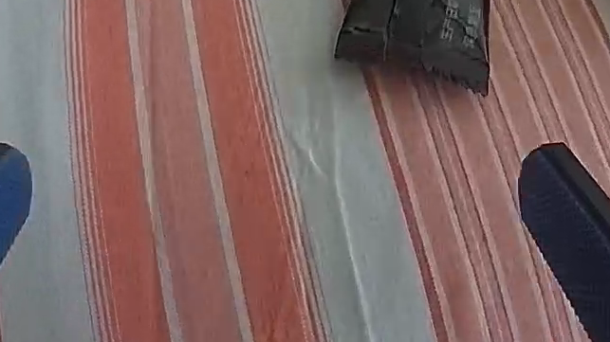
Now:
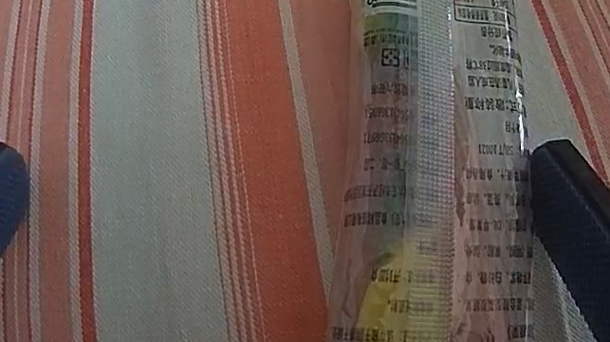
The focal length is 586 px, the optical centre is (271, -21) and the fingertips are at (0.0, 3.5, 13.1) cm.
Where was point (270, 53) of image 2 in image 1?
[126, 131]
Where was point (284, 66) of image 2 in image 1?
[136, 136]
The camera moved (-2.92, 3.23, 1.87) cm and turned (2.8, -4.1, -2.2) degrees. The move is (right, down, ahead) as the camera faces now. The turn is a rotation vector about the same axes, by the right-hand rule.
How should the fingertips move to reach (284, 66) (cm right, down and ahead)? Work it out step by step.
In image 1: (136, 136)
Lens distortion: small
With the camera's turn undone = (136, 136) rotated by (-2.8, 4.1, 2.2) degrees = (171, 160)
Disparity in x = 171 − 284 = -113 px
Pixels from centre = 171 − 271 = -100 px
Depth = (focal length × move right − pixels from centre × move ahead) ÷ disparity = (586 × (-2.92) − (-100) × 1.87) ÷ (-113) = (-1711.12 − (-187)) ÷ (-113) = -1524.12 ÷ (-113) = 13.5 cm
Right of the camera = (x − centre x) × depth ÷ focal length = (284 − 271) × 13.5 ÷ 586 = 0.3 cm
Down from the camera = (y − centre y) × depth ÷ focal length = (66 − (-21)) × 13.5 ÷ 586 = 2.0 cm
From the fingertips = (right, down, depth) − fingertips = (0.3, 2.0, 13.5) − (0.0, 3.5, 13.1) = (0.3, -1.5, 0.4) cm
Between the fingers? maybe
